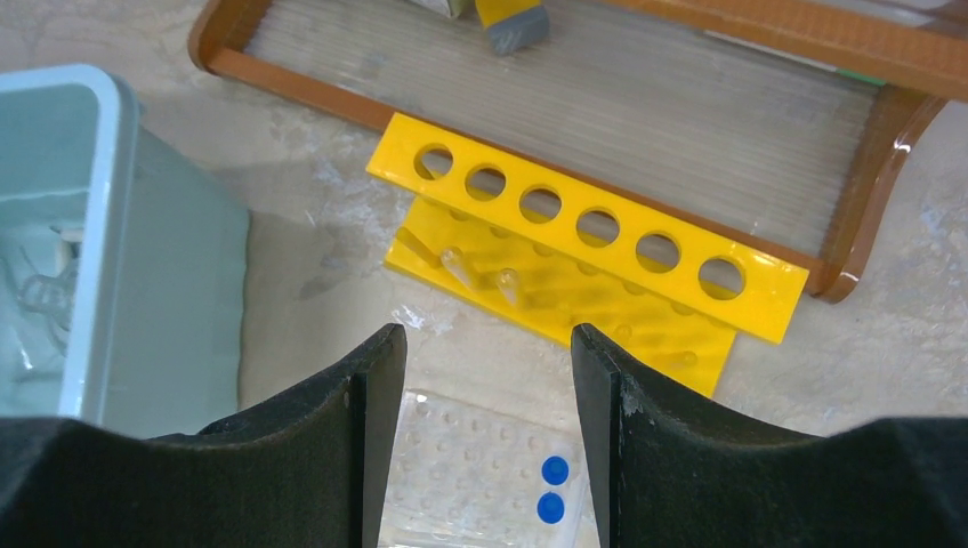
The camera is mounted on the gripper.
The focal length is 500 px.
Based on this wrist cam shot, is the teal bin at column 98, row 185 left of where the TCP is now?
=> yes
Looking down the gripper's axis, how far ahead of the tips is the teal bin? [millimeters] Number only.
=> 97
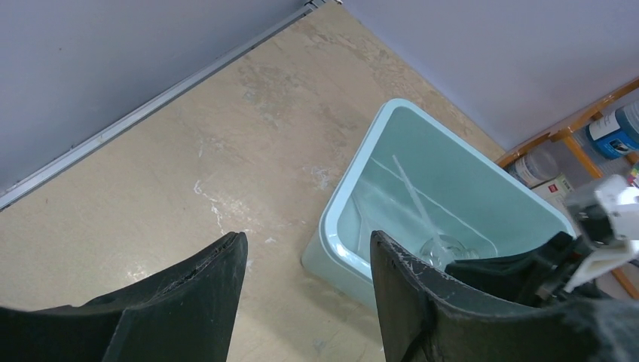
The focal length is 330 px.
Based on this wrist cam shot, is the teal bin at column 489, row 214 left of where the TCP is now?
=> no
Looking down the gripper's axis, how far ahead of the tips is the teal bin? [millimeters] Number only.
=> 187
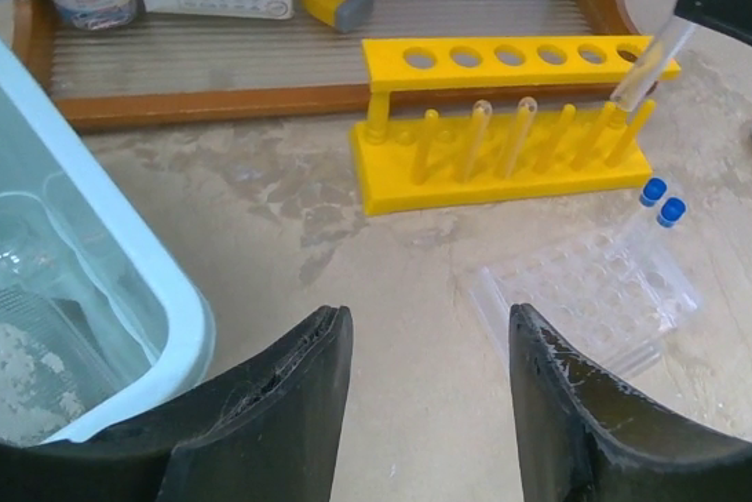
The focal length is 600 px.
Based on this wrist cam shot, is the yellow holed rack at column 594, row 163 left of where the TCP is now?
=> no
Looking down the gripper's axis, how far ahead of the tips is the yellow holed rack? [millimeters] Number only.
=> 266
